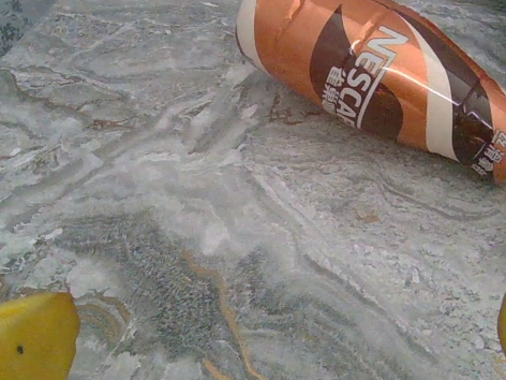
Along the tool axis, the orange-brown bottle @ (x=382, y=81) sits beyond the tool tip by 0.10m.
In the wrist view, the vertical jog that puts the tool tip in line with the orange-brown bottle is 0.03m up.
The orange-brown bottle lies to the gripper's right.
